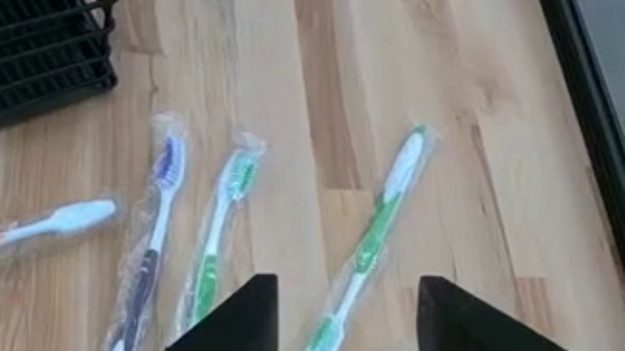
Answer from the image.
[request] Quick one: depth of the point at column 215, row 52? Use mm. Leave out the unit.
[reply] 395
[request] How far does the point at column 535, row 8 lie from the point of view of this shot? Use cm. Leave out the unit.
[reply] 53.1
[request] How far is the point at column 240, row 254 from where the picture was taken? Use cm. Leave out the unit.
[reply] 34.3
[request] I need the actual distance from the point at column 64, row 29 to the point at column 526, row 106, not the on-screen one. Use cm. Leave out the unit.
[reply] 33.0
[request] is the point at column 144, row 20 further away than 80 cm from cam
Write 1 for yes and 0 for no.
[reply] 0
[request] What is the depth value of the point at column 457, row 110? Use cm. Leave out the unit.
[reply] 44.9
